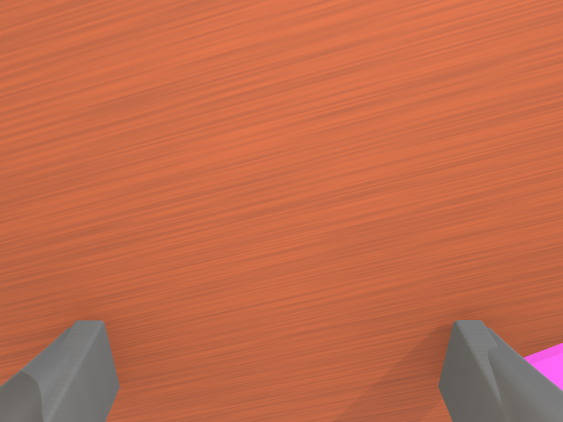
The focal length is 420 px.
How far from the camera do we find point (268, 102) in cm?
6.5

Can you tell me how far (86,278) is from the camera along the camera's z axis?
0.079m

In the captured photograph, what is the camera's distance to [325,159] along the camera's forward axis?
0.226ft

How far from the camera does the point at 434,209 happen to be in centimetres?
7.4

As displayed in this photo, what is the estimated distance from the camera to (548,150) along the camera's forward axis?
0.069 meters

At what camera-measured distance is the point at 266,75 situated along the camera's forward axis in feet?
0.206

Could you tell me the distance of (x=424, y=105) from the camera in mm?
65

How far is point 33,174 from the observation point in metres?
0.069
